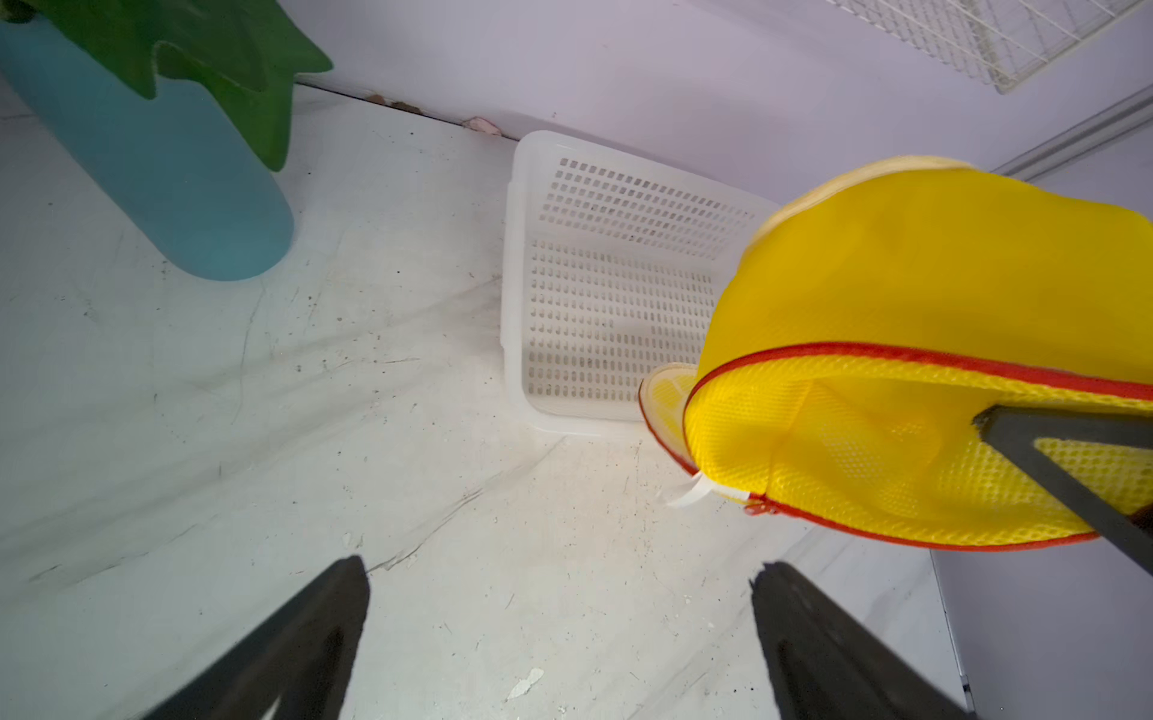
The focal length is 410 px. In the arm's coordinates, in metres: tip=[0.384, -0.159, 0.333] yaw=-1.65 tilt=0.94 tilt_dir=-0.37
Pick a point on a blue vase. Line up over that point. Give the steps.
Blue vase: at (156, 162)
Spot straight below the gripper: (441, 557)
Gap right in the image ≈ -0.194 m
Gap up in the image ≈ 0.195 m
Image right, in the arm's axes = (cos(yaw), sin(yaw)) = (cos(-1.65), sin(-1.65)) = (-0.079, -0.997)
Image up, in the arm's axes = (-sin(yaw), cos(yaw)) = (0.997, -0.079)
Move = gap right × image right + gap up × image up = -0.194 × (-0.079, -0.997) + 0.195 × (0.997, -0.079) = (0.210, 0.178) m
Goal = tip + move = (0.384, -0.159) + (0.210, 0.178) = (0.594, 0.019) m
Length of the move = √(0.210² + 0.178²) = 0.275 m
Lined up before moving (within 0.02 m)? 0.275 ≥ 0.02, so no
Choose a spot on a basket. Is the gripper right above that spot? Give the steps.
Basket: at (517, 279)
Spot straight below the gripper: (441, 557)
Gap right in the image ≈ 0.027 m
Gap up in the image ≈ 0.198 m
Image right, in the arm's axes = (cos(yaw), sin(yaw)) = (cos(-1.65), sin(-1.65)) = (-0.079, -0.997)
Image up, in the arm's axes = (-sin(yaw), cos(yaw)) = (0.997, -0.079)
Move = gap right × image right + gap up × image up = 0.027 × (-0.079, -0.997) + 0.198 × (0.997, -0.079) = (0.195, -0.043) m
Goal = tip + move = (0.384, -0.159) + (0.195, -0.043) = (0.579, -0.202) m
Length of the move = √(0.195² + (-0.043)²) = 0.200 m
Lined up (within 0.02 m)? 0.200 ≥ 0.02, so no
